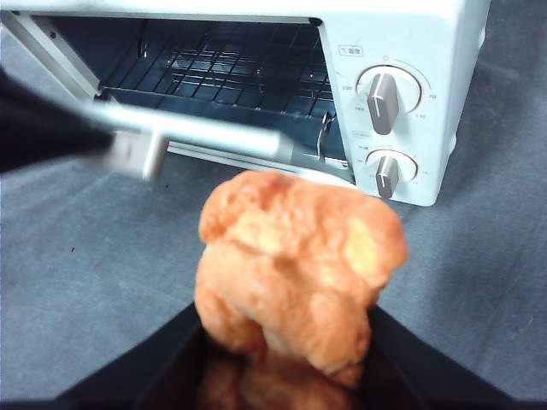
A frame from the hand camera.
For this image, determine the depth of the oven at column 409, row 34. Answer in cm.
=> 18.3 cm.
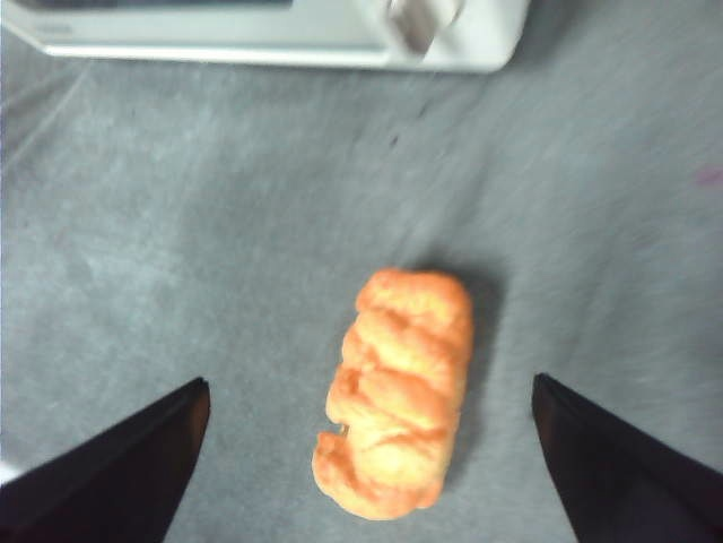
For this image, determine the depth of the bread at column 399, row 390. Answer in cm.
=> 20.6 cm.
